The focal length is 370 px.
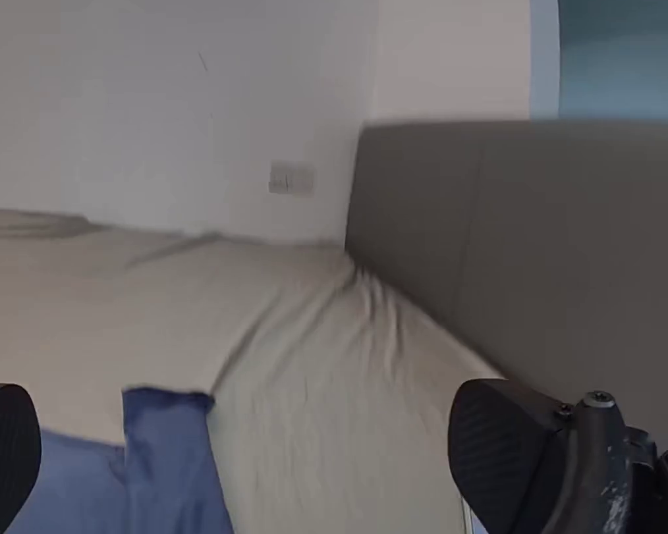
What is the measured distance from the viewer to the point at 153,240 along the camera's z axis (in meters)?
1.19

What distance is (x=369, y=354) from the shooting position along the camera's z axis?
768mm

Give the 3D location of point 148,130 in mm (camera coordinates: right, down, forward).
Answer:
(-668, -491, 1178)

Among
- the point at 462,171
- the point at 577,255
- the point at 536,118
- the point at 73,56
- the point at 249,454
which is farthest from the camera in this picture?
the point at 73,56

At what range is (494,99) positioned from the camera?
809 mm

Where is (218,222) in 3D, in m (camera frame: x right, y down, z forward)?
(-0.440, -0.168, 1.375)

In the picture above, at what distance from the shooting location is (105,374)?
49.4 centimetres

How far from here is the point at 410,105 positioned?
116.3 centimetres

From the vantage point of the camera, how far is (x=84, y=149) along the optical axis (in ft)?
3.65

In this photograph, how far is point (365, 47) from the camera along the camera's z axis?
1.34m

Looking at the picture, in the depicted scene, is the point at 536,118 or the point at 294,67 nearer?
the point at 536,118

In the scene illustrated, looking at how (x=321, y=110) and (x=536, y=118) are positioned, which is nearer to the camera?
(x=536, y=118)

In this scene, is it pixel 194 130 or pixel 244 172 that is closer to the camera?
pixel 194 130

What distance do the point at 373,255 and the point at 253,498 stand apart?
975 millimetres

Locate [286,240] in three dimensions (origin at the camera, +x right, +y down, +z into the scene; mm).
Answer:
(-190, -105, 1489)

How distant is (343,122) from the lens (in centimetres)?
141.1

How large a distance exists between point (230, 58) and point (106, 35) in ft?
1.61

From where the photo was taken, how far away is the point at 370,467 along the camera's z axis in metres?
0.47

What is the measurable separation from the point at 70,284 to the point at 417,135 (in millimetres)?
1000

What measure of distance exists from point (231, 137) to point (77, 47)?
70.7cm

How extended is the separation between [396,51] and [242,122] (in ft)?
2.12

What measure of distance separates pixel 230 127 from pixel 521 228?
1054 mm

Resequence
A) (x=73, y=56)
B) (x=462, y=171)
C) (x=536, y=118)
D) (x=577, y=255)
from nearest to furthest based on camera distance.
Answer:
1. (x=577, y=255)
2. (x=536, y=118)
3. (x=462, y=171)
4. (x=73, y=56)
